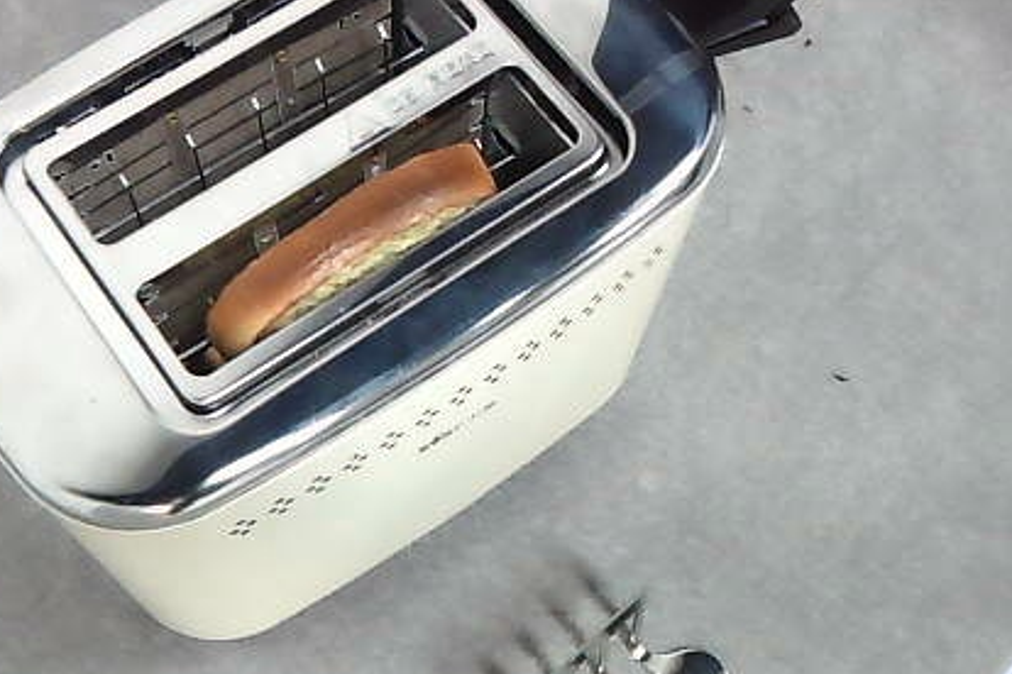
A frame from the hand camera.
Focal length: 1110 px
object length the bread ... 3.9 inches
